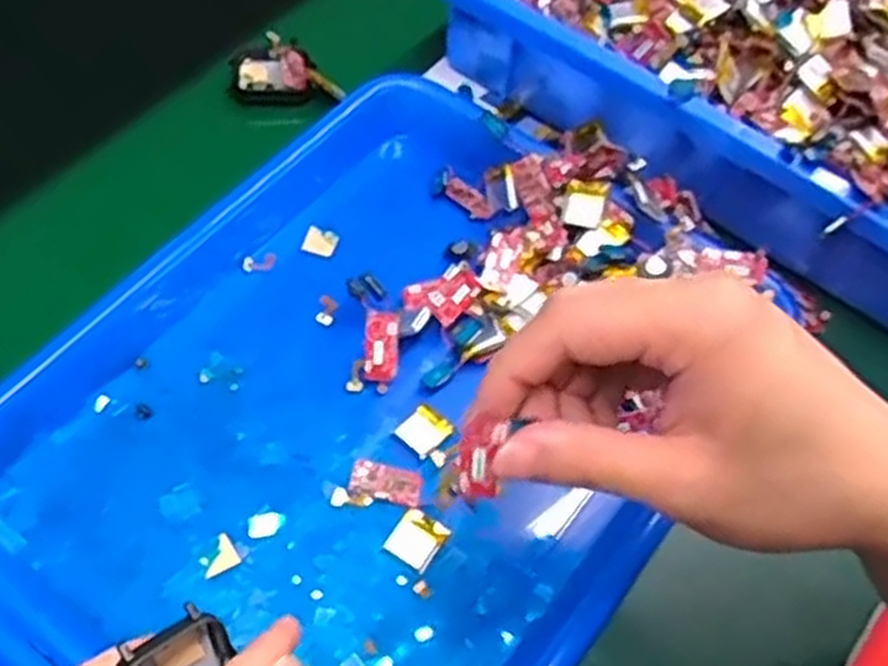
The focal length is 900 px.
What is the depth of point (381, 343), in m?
0.41
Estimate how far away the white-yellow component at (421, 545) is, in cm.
37.0
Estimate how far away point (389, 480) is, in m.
0.38
